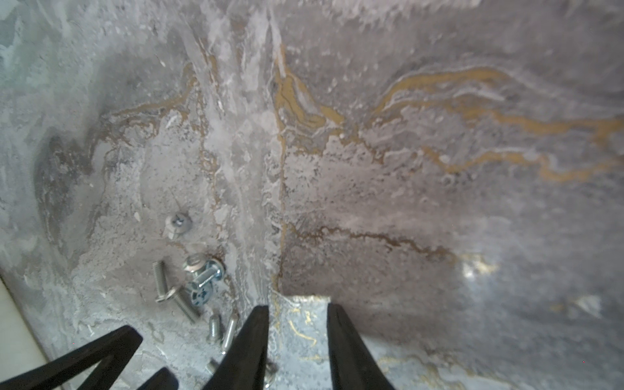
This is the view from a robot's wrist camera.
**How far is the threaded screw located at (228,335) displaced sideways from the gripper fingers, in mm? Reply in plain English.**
The sideways correction needed to align the end effector with the threaded screw located at (228,335) is 41 mm left.

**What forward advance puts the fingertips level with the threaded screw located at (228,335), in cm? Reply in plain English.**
The forward offset of the threaded screw located at (228,335) from the gripper's fingertips along the approach axis is 1.3 cm.

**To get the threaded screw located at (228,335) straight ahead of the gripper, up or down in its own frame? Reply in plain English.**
In the gripper's own frame, the vertical direction toward the threaded screw located at (228,335) is down.

